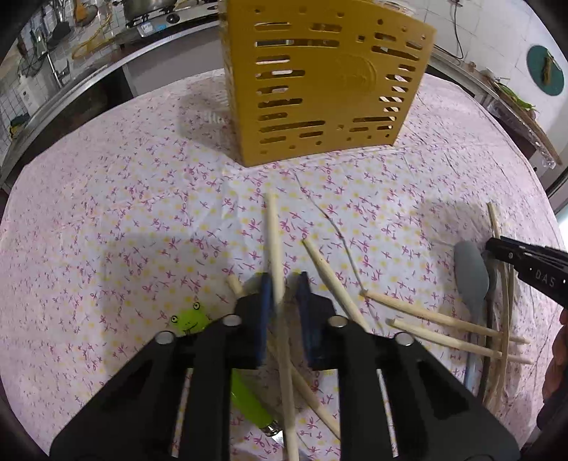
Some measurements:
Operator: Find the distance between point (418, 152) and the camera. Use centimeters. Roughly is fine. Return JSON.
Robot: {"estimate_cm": 19}
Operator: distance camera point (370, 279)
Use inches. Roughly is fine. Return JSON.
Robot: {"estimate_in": 5}
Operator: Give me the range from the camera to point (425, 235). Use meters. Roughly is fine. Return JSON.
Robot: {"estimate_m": 0.14}
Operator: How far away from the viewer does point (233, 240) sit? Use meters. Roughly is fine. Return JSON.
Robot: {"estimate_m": 0.13}
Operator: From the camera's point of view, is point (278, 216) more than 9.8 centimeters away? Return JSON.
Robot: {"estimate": true}
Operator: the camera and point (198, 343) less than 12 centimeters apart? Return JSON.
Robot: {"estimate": true}
